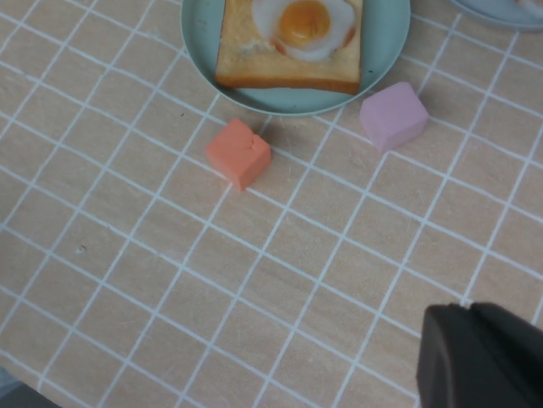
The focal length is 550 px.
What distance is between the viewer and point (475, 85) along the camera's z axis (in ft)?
1.493

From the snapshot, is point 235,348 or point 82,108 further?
point 82,108

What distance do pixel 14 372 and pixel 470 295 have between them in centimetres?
34.1

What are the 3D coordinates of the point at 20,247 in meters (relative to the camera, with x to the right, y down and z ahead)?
(-0.199, 0.034, 0.428)

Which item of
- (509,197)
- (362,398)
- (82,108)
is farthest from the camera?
(82,108)

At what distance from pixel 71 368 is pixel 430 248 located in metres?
0.282

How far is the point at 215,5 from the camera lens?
48.4 cm

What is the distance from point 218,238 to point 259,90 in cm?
12.9

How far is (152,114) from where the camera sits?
0.458 metres

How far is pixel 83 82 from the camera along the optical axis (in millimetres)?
469

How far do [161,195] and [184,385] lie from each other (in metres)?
0.147

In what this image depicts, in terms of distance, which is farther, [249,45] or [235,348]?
[249,45]

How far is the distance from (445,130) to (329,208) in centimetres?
11.2

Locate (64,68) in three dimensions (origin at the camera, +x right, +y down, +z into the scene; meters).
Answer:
(-0.180, -0.118, 0.474)

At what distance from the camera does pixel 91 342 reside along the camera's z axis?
40.5 cm

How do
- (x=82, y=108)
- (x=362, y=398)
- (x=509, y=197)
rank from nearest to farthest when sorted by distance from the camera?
(x=362, y=398) → (x=509, y=197) → (x=82, y=108)

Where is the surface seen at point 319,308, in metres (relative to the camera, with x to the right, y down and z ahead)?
(0.036, 0.078, 0.407)

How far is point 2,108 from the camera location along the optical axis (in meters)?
0.465

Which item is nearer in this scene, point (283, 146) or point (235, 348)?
point (235, 348)

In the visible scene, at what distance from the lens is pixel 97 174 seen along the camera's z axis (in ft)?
1.456

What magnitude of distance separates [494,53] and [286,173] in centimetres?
19.7

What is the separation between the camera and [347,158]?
441mm

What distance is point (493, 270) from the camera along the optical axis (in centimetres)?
41.1
